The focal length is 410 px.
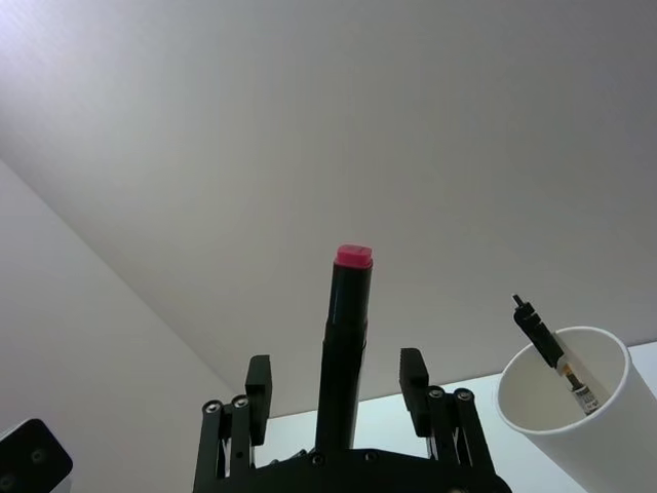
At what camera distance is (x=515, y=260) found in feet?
1.263

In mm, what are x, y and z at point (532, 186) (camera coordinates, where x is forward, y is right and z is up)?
(335, 172, 50)

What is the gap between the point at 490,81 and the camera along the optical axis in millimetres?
303

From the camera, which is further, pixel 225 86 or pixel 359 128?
pixel 225 86

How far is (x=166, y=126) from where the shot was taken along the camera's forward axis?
0.510 m

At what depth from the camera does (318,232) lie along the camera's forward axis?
19.41 inches

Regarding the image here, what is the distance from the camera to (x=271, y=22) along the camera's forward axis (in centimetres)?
36.0

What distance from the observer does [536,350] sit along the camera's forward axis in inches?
11.66

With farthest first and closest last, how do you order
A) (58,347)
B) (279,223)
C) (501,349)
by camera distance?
(58,347)
(279,223)
(501,349)

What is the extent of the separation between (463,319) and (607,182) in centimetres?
21.4

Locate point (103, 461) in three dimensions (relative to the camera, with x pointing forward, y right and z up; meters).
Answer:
(0.679, -0.378, -0.364)

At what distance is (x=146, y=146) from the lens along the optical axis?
0.553 meters

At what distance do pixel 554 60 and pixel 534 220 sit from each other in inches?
5.22

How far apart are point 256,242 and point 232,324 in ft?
0.819

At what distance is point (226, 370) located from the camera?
2.943 ft

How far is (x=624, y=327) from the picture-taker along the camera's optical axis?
0.371 meters

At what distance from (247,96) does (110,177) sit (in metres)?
0.349

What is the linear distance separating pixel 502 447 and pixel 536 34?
36.4 cm

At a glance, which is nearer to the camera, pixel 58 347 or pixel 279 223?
pixel 279 223

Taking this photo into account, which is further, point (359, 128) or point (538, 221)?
point (359, 128)

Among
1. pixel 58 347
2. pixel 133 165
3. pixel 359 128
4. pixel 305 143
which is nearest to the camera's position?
pixel 359 128

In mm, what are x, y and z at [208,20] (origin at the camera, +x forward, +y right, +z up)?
(388, -113, 220)

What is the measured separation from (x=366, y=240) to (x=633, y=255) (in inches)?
9.68
